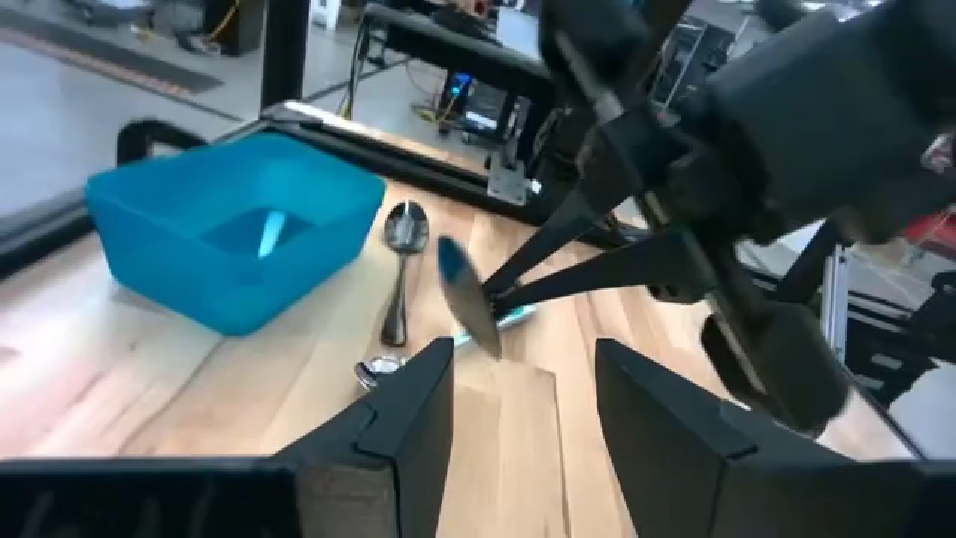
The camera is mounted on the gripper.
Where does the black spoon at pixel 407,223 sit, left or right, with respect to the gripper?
Left.

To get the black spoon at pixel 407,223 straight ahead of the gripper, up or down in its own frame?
Down.

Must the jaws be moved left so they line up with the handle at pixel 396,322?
Yes.

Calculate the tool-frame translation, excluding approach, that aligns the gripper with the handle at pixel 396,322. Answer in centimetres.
Left 7.7 centimetres, down 10.6 centimetres.

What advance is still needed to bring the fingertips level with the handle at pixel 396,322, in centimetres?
23.9 centimetres.

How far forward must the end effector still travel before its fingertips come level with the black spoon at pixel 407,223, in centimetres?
35.8 centimetres.

